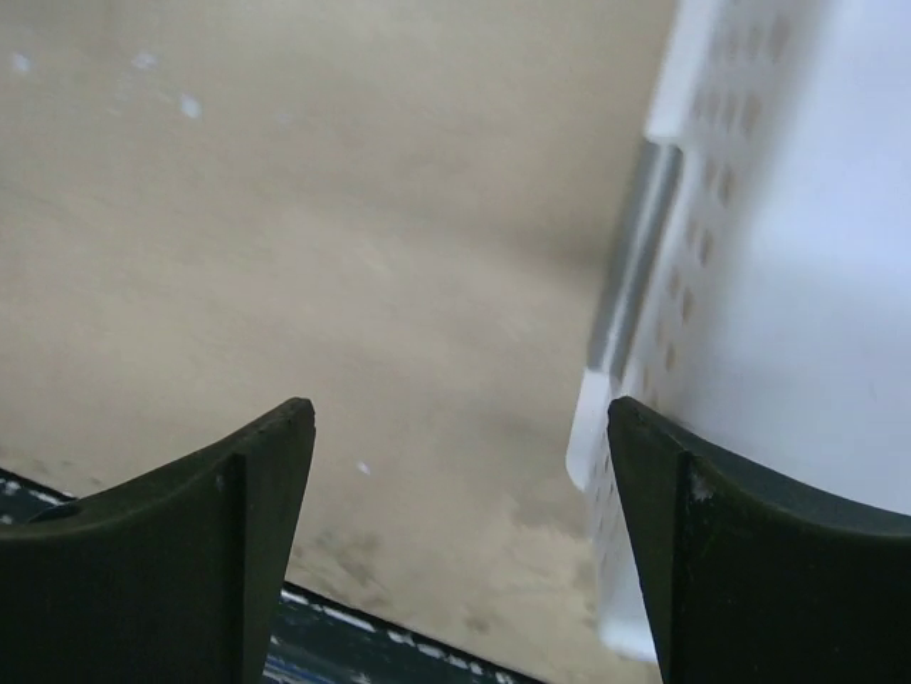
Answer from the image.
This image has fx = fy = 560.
<question>Is the white basket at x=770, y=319 on the gripper's right or left side?
A. left B. right</question>
<answer>B</answer>
